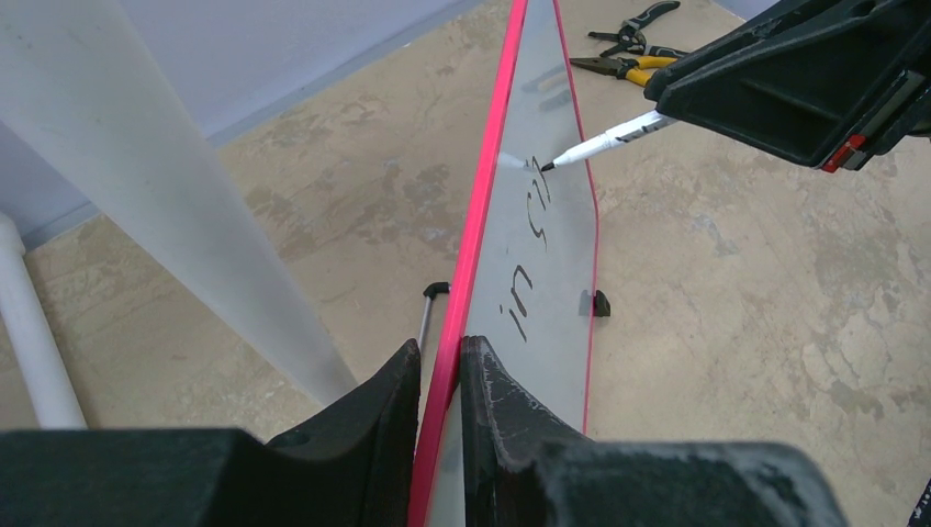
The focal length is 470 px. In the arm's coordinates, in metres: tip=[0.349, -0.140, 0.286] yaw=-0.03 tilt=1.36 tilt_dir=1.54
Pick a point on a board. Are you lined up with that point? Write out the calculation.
Board: pixel (554, 253)
Going straight down, the gripper lands at: (447, 345)
Error right in the image ≈ 0.058 m
Error up in the image ≈ 0.090 m
Image right, in the arm's axes = (cos(yaw), sin(yaw)) = (cos(-0.03), sin(-0.03)) = (1.000, -0.030)
Image up, in the arm's axes = (-sin(yaw), cos(yaw)) = (0.030, 1.000)
Move = error right × image right + error up × image up = 0.058 × (1.000, -0.030) + 0.090 × (0.030, 1.000) = (0.061, 0.088) m
New position = tip + move = (0.349, -0.140) + (0.061, 0.088) = (0.410, -0.052) m
Length of the move = √(0.061² + 0.088²) = 0.107 m
Lined up (within 0.02 m)? 0.107 ≥ 0.02, so no
